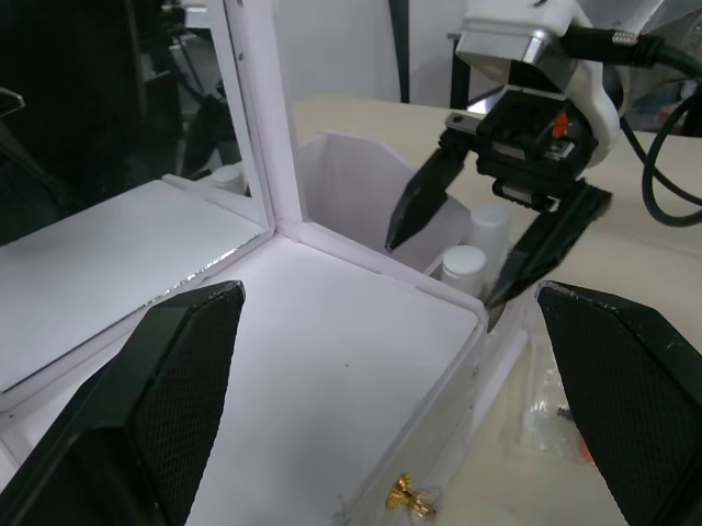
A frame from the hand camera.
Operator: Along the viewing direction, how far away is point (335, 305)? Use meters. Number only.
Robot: 0.213
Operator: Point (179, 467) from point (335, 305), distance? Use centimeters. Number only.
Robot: 14.8
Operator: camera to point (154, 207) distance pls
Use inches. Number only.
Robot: 10.9
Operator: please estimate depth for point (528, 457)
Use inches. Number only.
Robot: 10.4
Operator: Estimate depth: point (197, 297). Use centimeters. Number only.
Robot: 8.2
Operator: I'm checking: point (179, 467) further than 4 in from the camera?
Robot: no
